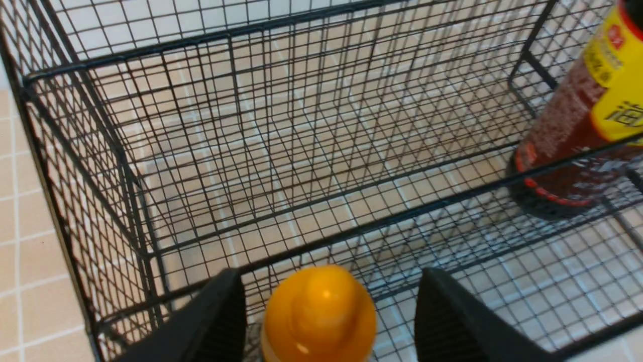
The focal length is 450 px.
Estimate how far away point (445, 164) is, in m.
0.391
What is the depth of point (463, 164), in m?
0.397
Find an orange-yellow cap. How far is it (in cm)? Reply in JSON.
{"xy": [319, 314], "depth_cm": 10.4}
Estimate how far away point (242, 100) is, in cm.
41.0
